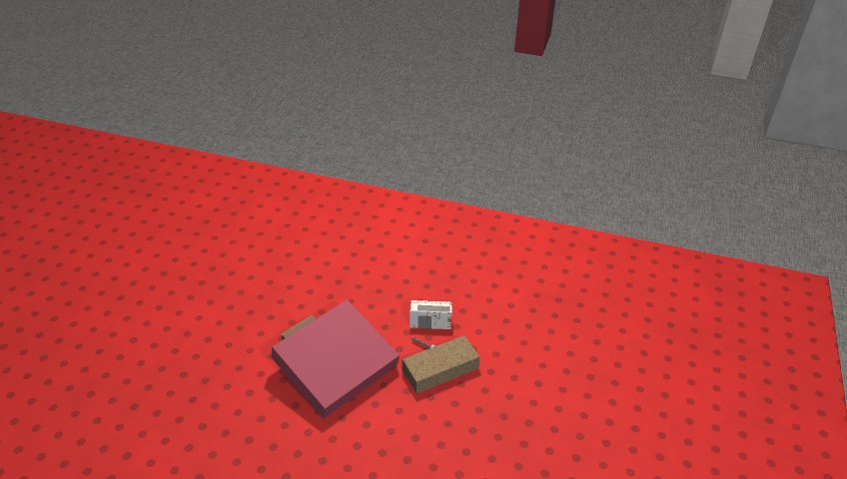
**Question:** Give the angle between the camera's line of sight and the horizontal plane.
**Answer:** approximately 41°

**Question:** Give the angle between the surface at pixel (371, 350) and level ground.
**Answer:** approximately 13°

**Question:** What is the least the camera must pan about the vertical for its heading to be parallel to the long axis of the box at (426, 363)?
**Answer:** approximately 62°

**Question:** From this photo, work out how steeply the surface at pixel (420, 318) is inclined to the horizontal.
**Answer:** approximately 90°

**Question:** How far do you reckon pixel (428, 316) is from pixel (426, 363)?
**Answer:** approximately 7.3 cm

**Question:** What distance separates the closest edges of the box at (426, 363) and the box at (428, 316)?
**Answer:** approximately 3.1 cm

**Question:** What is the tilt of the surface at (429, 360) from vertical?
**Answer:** approximately 90°

